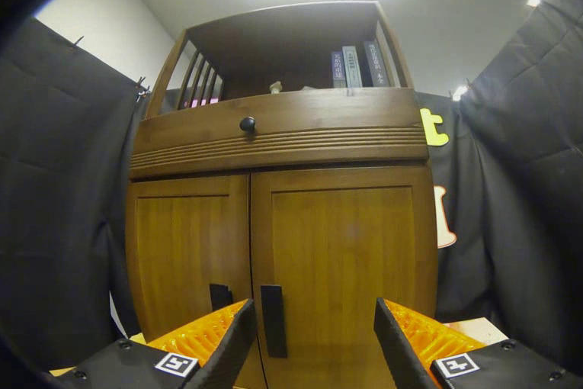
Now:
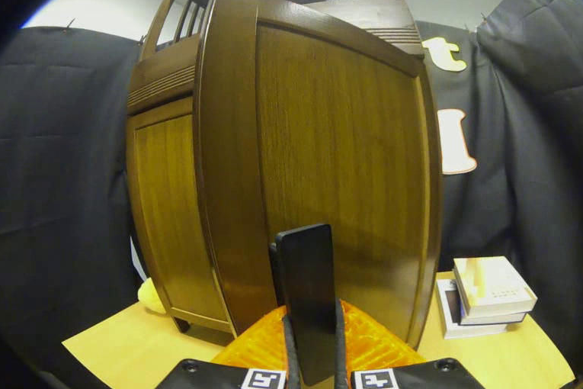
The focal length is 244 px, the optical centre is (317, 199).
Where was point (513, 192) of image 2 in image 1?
[491, 258]
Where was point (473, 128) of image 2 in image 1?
[453, 203]
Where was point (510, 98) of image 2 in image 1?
[490, 169]
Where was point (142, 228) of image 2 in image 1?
[138, 296]
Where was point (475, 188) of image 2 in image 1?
[454, 260]
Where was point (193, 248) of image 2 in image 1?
hidden
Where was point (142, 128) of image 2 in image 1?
[145, 198]
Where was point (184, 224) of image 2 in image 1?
[187, 303]
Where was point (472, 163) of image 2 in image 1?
[452, 237]
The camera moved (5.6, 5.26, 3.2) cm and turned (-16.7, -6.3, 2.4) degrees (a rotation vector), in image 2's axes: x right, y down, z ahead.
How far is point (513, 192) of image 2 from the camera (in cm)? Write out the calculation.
Match in image 1: (491, 258)
Lens distortion: too large to triangulate
Depth ≈ 82.8 cm
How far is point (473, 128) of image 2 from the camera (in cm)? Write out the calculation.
Match in image 1: (453, 203)
Lens distortion: too large to triangulate
Depth ≈ 93.5 cm
